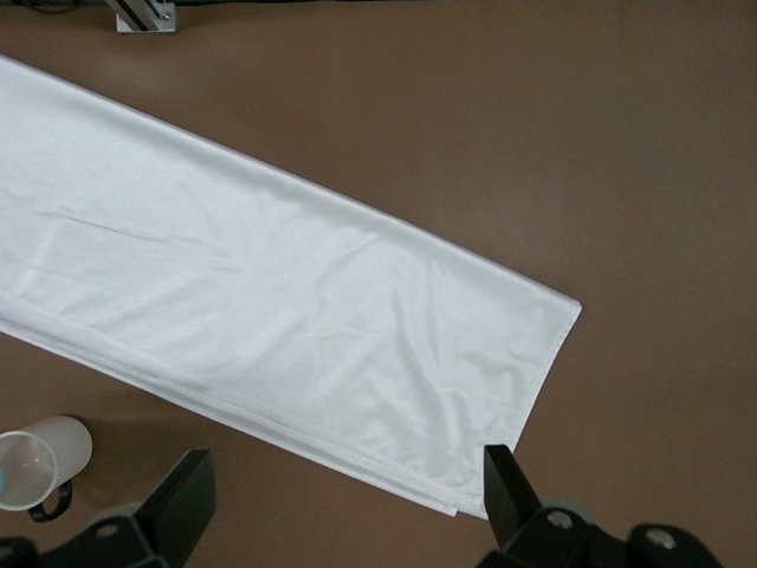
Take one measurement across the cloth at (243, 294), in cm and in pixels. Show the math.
Physical size ≈ 35.4 cm
Edges: (195, 411), (293, 175)
Size in the image = sqrt((293 - 195)^2 + (411 - 175)^2) = 256 px
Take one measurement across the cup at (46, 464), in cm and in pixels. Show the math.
Physical size ≈ 13.6 cm
Edges: (46, 419), (46, 521)
Size in the image = 521 - 419 = 102 px
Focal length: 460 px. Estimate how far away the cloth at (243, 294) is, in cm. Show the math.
Distance from the camera = focal length * physical size / size in the image = 460 * 35.4 / 256 = 63.6 cm
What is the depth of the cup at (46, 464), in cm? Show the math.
Distance from the camera = focal length * physical size / size in the image = 460 * 13.6 / 102 = 61.3 cm
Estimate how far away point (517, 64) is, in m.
0.656
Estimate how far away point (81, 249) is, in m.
0.626
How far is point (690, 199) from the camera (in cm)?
66.5
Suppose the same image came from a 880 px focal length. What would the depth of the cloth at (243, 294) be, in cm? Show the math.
Distance from the camera = focal length * physical size / size in the image = 880 * 35.4 / 256 = 121.7 cm
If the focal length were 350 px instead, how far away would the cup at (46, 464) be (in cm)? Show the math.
Distance from the camera = focal length * physical size / size in the image = 350 * 13.6 / 102 = 46.7 cm
